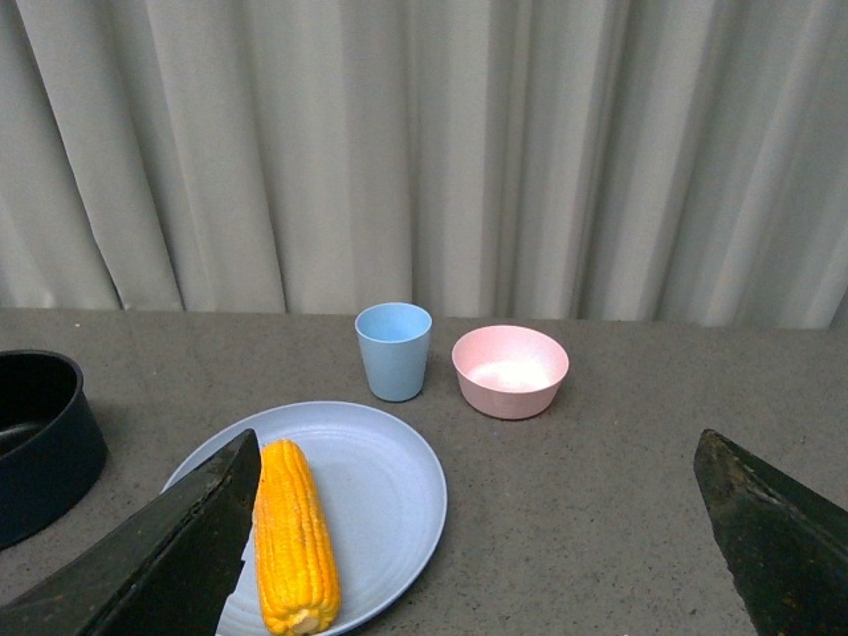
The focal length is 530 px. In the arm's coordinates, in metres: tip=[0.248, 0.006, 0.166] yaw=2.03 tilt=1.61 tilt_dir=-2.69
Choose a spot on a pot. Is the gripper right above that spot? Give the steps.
Pot: at (52, 464)
Going straight down, the gripper lands: below the picture
Error right in the picture ≈ -0.303 m
Error up in the picture ≈ 0.231 m
Picture right, in the arm's axes = (cos(yaw), sin(yaw)) = (cos(2.03), sin(2.03)) = (-0.443, 0.896)
Picture up, in the arm's axes = (-sin(yaw), cos(yaw)) = (-0.896, -0.443)
Move = error right × picture right + error up × picture up = -0.303 × (-0.443, 0.896) + 0.231 × (-0.896, -0.443) = (-0.073, -0.374) m
New position = tip + move = (0.248, 0.006) + (-0.073, -0.374) = (0.175, -0.368) m
Length of the move = √((-0.073)² + (-0.374)²) = 0.381 m
Lined up (within 0.02 m)? 0.381 ≥ 0.02, so no
